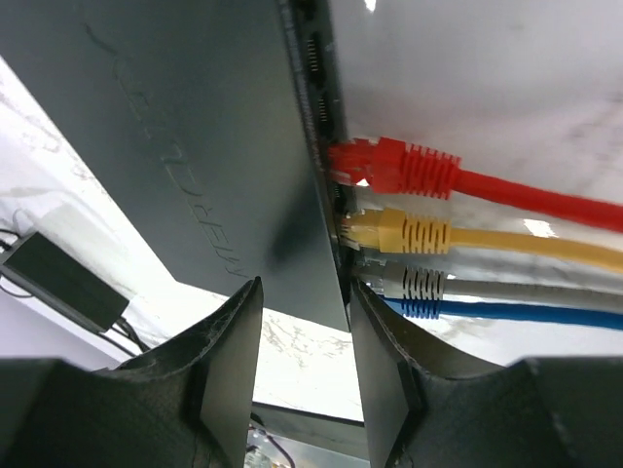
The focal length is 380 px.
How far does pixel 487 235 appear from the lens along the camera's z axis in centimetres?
12.0

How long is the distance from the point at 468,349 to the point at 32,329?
0.87m

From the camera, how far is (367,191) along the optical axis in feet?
0.43

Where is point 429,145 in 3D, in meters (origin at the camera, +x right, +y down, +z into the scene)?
(0.035, -0.026, 0.109)

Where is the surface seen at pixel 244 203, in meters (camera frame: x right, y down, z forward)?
(-0.021, -0.010, 0.123)

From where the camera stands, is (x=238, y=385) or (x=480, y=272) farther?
(x=480, y=272)

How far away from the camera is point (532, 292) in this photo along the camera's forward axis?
132 millimetres

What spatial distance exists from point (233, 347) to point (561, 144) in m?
0.10

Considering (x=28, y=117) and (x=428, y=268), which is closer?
(x=428, y=268)

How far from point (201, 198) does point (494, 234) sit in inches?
3.81

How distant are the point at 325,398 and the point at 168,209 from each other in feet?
0.92

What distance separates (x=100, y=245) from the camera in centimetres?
28.9

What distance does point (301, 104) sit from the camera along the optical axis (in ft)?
0.29

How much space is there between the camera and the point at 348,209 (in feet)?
0.43

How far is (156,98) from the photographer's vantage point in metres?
0.10

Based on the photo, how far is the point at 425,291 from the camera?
14.3cm

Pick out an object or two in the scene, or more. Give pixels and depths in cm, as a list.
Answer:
- red plug [404,166]: 10.1 cm

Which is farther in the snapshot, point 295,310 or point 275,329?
point 275,329
